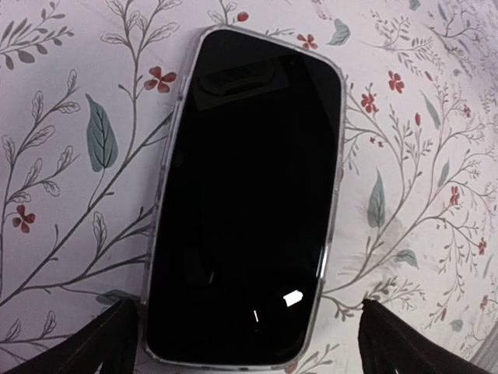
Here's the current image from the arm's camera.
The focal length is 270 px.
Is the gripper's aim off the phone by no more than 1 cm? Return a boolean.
False
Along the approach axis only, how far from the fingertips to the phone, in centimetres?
2.7
